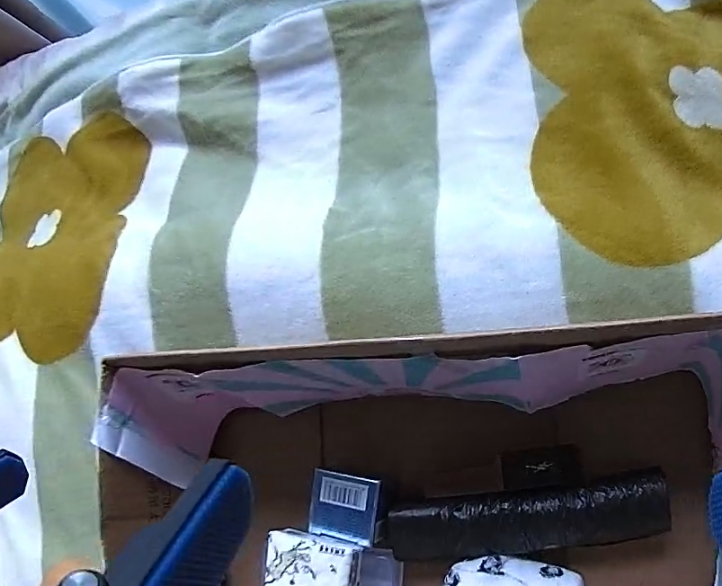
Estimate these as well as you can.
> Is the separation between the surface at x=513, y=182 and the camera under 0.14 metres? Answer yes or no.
no
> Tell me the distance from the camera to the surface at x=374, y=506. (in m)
0.27
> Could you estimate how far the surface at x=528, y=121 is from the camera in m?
0.34
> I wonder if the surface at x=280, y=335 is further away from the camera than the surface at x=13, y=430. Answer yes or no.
no
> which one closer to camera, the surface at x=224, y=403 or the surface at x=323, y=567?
surface at x=323, y=567
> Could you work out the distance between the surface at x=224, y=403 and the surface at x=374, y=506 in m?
0.12
